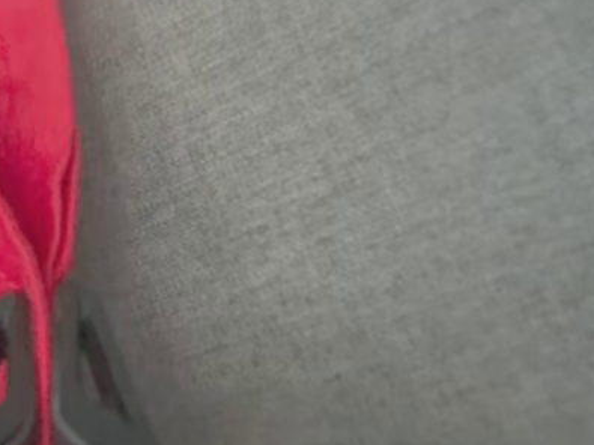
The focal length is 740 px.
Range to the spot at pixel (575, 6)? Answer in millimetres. The spot at pixel (575, 6) appears at a camera distance of 119 millimetres.
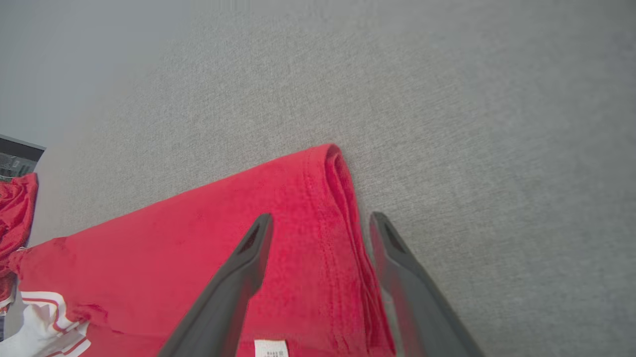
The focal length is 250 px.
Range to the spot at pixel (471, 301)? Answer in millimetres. The spot at pixel (471, 301) appears at a camera distance of 115 millimetres.
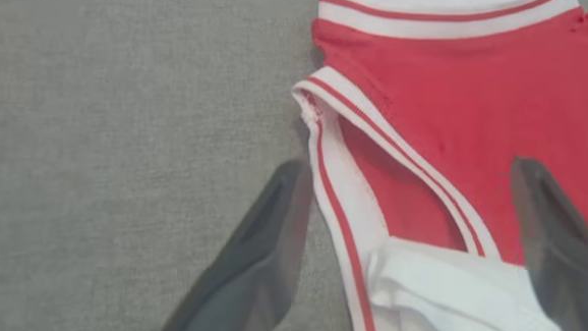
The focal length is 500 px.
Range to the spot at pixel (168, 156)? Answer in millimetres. The spot at pixel (168, 156) appears at a camera distance of 212 millimetres.
